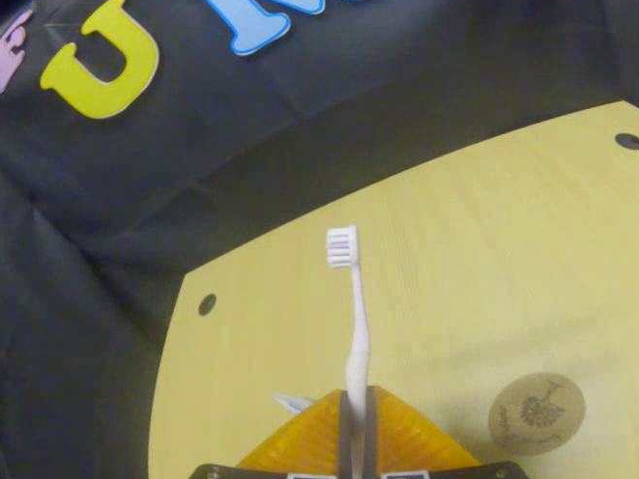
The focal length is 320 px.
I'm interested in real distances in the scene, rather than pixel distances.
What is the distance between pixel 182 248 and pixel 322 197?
0.426 metres

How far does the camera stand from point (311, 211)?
2.281ft

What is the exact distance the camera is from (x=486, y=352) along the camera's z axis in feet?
0.898

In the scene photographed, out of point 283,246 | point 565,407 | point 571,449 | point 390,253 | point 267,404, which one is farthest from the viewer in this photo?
point 283,246

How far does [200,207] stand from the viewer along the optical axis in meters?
0.711

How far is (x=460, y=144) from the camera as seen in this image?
546 mm

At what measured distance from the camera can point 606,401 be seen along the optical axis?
0.158 meters

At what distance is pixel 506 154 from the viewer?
0.473 meters

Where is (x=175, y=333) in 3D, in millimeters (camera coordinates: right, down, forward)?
(-357, 244, 689)

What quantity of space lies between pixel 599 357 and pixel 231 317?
1.916ft

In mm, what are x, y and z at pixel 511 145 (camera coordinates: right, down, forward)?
(337, -209, 481)

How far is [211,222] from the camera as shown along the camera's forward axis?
748 mm

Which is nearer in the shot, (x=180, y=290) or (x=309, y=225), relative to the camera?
(x=309, y=225)

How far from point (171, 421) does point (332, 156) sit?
65.8 centimetres

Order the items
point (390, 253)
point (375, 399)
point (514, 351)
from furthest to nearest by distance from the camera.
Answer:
point (390, 253)
point (514, 351)
point (375, 399)

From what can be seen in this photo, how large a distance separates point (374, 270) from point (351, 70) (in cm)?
37.1

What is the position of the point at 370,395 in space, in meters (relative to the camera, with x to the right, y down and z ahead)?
(0.023, 0.081, 0.129)

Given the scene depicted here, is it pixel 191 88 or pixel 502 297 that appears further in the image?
pixel 191 88

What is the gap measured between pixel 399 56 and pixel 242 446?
0.703 meters

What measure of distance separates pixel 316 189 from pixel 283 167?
0.290 ft

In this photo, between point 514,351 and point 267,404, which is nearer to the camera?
point 514,351

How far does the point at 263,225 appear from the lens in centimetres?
75.5

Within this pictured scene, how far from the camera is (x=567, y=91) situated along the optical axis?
403 mm
